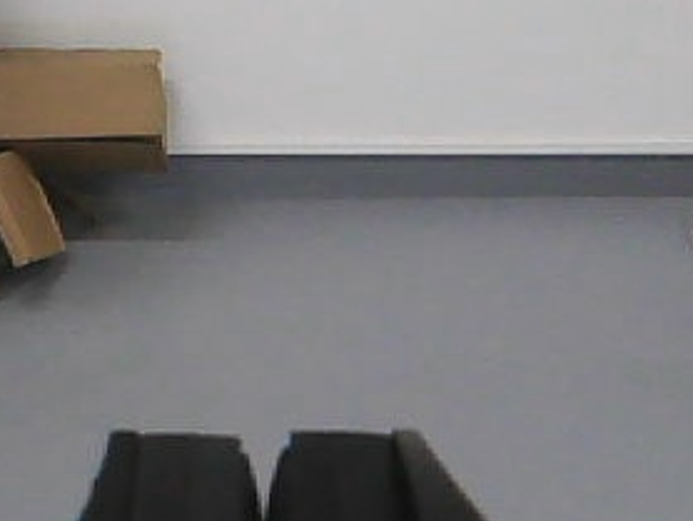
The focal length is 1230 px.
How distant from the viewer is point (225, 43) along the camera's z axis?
2563 millimetres

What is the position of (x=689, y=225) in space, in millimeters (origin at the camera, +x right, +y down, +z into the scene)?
(707, -75, 2618)

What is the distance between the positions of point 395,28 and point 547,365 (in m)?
0.869

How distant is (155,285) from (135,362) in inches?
11.97

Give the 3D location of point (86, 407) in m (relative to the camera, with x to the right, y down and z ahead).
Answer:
(-0.397, 0.225, 1.878)

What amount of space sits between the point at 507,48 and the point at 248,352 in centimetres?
96.0

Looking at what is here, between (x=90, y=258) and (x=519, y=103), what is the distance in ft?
3.182

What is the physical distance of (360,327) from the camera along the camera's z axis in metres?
2.148

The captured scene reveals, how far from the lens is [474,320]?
2.181 meters

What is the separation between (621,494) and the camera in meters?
1.719

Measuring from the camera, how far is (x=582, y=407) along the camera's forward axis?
1.929m

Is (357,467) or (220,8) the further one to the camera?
(220,8)

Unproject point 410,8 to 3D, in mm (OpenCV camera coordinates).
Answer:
(133, -525, 2558)

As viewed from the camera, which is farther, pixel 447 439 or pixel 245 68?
pixel 245 68

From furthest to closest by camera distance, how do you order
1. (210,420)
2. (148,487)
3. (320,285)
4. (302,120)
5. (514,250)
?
(302,120) > (514,250) > (320,285) > (210,420) > (148,487)

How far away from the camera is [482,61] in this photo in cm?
261.7

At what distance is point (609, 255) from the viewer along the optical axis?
2459mm

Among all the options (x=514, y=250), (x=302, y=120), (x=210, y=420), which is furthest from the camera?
(x=302, y=120)

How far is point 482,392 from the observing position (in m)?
1.957

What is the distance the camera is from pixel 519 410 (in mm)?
1914

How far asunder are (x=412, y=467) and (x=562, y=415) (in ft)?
5.969

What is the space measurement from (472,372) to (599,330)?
11.17 inches

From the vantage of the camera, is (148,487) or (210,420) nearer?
(148,487)
